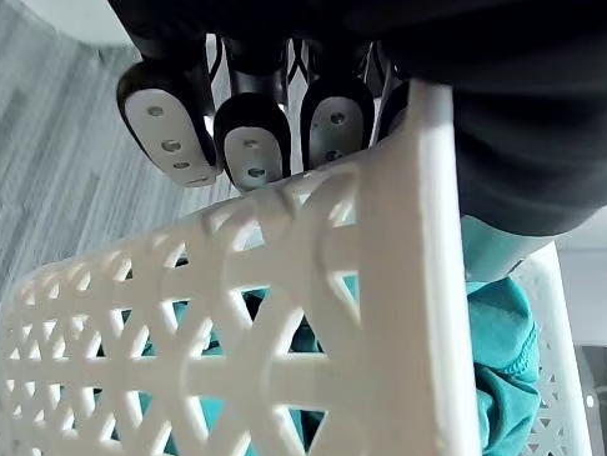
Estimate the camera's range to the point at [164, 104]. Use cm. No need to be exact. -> 10 cm
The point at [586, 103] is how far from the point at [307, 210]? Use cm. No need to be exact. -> 5 cm
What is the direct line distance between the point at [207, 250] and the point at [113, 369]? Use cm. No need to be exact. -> 5 cm
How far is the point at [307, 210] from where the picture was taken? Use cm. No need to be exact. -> 8 cm
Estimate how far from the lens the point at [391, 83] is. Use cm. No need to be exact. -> 8 cm
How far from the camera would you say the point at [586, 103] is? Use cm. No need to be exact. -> 5 cm
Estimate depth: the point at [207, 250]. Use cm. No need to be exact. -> 10 cm
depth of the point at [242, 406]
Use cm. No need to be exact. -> 8 cm
